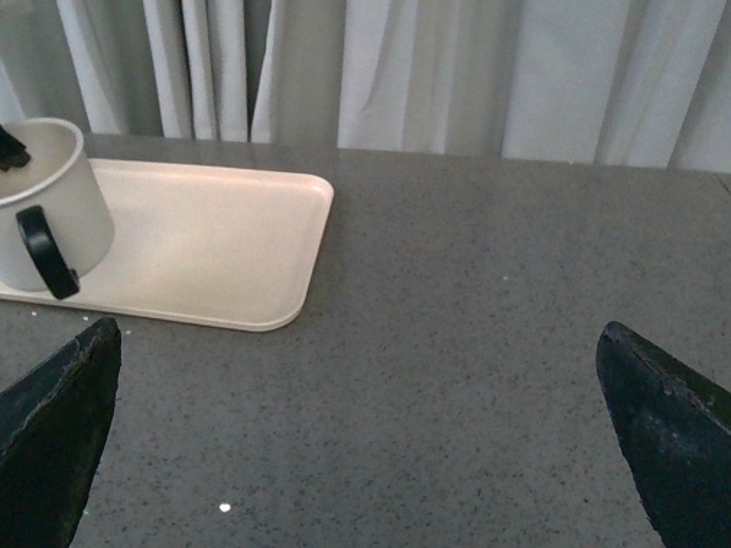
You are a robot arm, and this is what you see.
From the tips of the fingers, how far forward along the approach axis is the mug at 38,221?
~24.3 centimeters

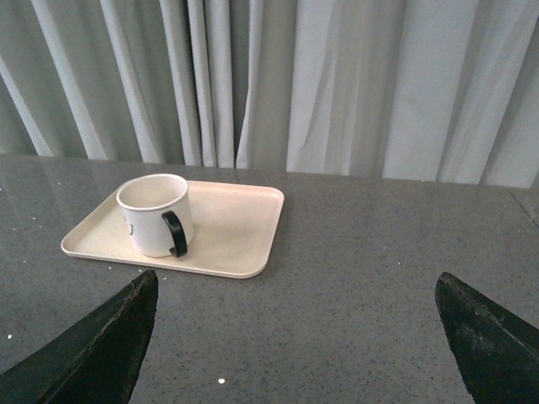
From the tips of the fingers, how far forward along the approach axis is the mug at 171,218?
~27.6 centimeters

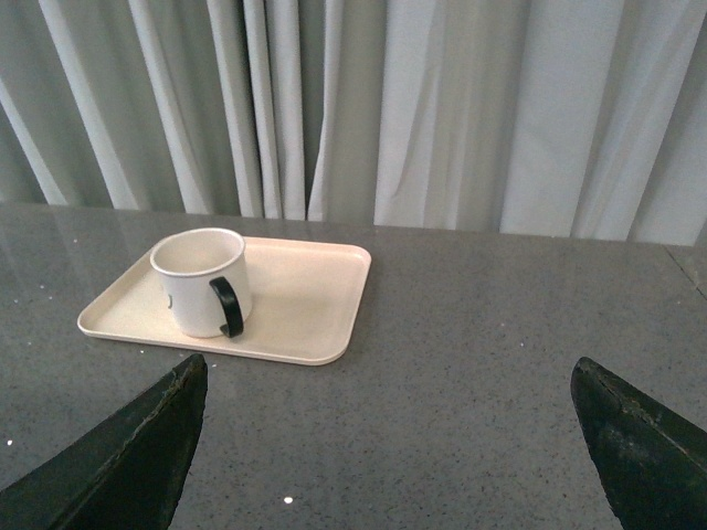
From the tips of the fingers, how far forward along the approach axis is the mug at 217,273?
~28.4 centimeters

